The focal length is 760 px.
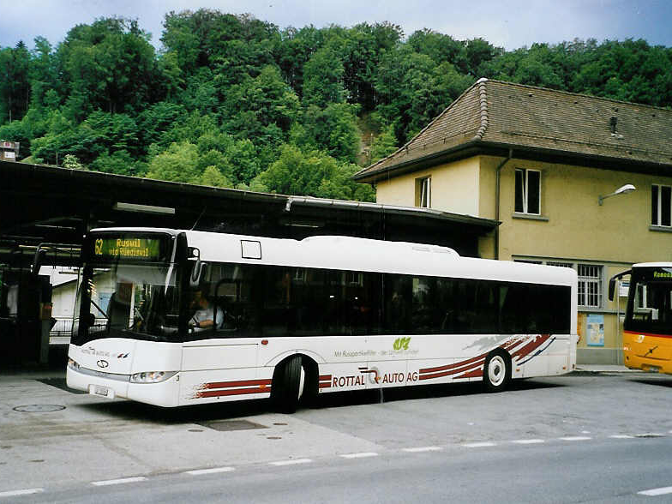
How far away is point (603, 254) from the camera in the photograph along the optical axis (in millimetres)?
17916

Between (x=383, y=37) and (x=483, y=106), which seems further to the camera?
(x=483, y=106)

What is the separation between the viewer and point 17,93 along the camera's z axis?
724 centimetres

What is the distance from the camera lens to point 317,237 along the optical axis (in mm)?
11982

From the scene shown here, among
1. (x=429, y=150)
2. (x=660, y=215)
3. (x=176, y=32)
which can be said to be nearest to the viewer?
(x=176, y=32)

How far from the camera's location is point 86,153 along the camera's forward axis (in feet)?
30.4

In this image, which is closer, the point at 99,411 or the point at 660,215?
the point at 99,411

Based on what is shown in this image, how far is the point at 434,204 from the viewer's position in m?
21.7

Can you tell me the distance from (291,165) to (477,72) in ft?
11.7

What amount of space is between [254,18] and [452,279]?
7581 mm

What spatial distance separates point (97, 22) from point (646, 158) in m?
13.6

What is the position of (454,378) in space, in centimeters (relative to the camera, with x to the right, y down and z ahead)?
(211, 225, 1361)

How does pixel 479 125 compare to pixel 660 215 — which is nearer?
pixel 660 215

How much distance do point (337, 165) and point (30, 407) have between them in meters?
7.03

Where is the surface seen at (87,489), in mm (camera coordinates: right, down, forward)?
(-2034, 1943, 6248)

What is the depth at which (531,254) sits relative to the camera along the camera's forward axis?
68.0ft

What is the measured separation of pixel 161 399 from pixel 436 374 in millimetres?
5409

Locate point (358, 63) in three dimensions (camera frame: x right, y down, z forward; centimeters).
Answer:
(26, -214, 867)

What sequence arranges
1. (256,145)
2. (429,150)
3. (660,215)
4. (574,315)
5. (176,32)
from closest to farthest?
(176,32) < (256,145) < (660,215) < (574,315) < (429,150)

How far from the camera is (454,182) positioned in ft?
70.1

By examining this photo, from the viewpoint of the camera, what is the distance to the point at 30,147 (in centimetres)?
929

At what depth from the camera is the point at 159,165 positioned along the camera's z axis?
405 inches

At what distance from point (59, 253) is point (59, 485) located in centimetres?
2194
